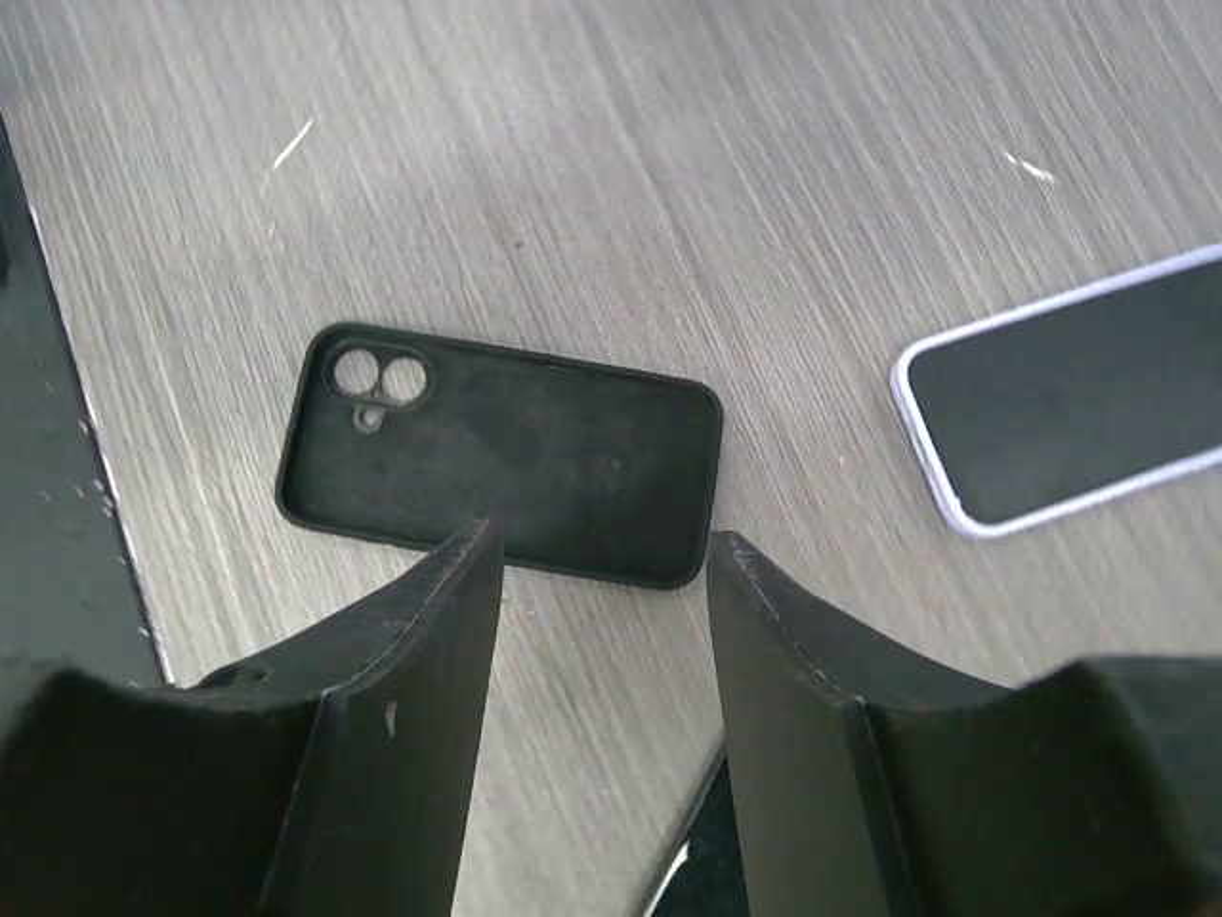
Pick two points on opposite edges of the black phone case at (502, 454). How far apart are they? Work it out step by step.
Physical span ≈ 15.3 cm
Opposite edges: (293, 419), (713, 491)
Apparent span = √((713 − 293)² + (491 − 419)²) = 426 px
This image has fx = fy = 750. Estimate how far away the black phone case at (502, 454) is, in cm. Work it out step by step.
Depth = focal length × physical span ÷ apparent span = 750 × 15.3 ÷ 426 = 26.9 cm
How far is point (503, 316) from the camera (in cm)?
28.0
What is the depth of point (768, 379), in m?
0.280
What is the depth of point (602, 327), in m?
0.281
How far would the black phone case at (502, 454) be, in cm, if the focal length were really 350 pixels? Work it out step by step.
Depth = focal length × physical span ÷ apparent span = 350 × 15.3 ÷ 426 = 12.6 cm
